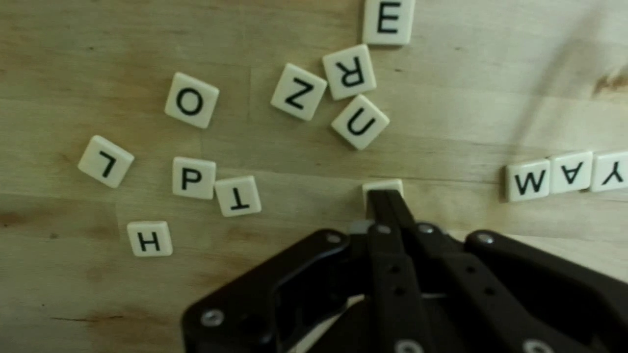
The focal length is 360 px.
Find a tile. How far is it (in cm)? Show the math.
Position in the image: (347, 64)
Edges: (327, 78), (372, 66)
Span in the image = sqrt((372 - 327)^2 + (78 - 66)^2) = 47 px
Real span: about 1.9 cm
Distance from the camera = focal length * real span / span in the image = 360 * 1.9 / 47 = 14.6 cm
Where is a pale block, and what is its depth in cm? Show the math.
Position in the image: (360, 123)
Edges: (346, 138), (375, 106)
Span in the image = sqrt((375 - 346)^2 + (138 - 106)^2) = 43 px
Real span: about 1.8 cm
Distance from the camera = focal length * real span / span in the image = 360 * 1.8 / 43 = 15.1 cm
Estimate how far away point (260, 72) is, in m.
0.15
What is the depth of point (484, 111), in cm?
15.8
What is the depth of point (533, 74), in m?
0.15
